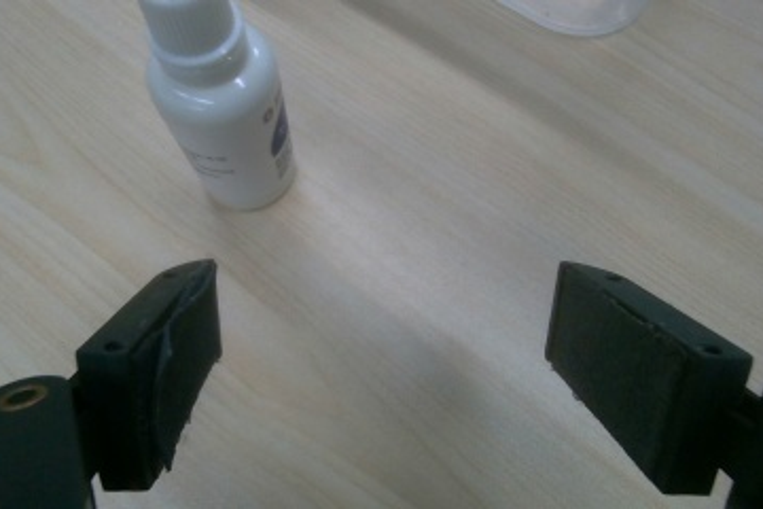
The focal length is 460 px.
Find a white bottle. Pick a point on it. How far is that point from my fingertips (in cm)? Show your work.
Where the fingertips would meet: at (376, 281), depth: about 11.2 cm
White bottle: at (215, 88), depth: about 10.1 cm
Forward = object depth - fingertip depth = 10.1 - 11.2 = -1.1 cm
Right of the fingertips: about -3.6 cm
Down from the fingertips: about -4.3 cm
Straight-line distance = sqrt(forward^2 + right^2 + down^2) = sqrt((-1.1)^2 + (-3.6)^2 + (-4.3)^2) = 5.7 cm
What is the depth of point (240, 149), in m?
0.116
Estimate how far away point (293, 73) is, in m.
0.164
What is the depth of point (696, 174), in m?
0.153
